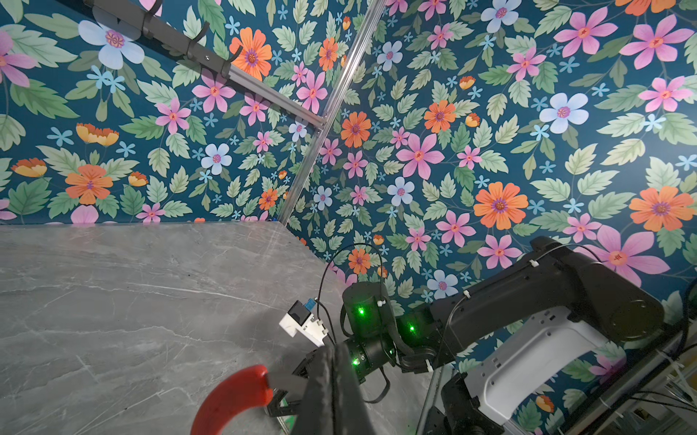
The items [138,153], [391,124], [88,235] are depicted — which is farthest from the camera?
[391,124]

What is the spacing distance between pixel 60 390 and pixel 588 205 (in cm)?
97.6

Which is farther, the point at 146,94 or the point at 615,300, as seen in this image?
the point at 146,94

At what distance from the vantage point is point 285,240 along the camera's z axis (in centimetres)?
87.1

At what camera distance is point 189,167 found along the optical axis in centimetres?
64.5

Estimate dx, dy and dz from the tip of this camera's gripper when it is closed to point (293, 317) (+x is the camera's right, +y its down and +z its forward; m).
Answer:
(-0.063, 0.092, 0.290)

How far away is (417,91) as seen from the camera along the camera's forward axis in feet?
2.478

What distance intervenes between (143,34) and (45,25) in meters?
0.121

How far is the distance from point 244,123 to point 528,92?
0.752 meters

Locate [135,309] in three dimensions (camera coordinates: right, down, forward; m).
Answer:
(-0.336, 0.141, 0.411)

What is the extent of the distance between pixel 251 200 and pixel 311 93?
399 mm

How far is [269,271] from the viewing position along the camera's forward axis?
67.5cm

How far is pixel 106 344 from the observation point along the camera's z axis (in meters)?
0.347

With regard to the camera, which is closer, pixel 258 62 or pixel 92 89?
pixel 92 89

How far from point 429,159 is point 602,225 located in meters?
0.412

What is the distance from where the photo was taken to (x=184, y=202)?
680 mm

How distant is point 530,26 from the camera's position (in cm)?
60.4

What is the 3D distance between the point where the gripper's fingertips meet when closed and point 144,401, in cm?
37.3

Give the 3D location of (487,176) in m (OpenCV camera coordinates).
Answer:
(0.418, -0.110, 0.663)

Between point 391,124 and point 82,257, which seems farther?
point 391,124

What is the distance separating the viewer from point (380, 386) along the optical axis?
1.666ft

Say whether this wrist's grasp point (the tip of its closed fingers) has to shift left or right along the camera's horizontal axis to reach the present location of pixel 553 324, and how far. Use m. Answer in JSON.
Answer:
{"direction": "right", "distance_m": 0.309}

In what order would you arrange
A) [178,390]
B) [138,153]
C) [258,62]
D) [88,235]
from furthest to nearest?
[258,62] → [138,153] → [88,235] → [178,390]

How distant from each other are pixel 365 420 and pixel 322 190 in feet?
2.972

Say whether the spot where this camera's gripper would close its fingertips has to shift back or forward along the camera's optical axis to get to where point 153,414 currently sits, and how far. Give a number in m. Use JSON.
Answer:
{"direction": "forward", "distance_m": 0.216}

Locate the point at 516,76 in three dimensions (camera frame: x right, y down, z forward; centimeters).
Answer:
(46.8, -34.4, 62.3)

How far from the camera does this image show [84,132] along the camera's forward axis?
1.513 ft
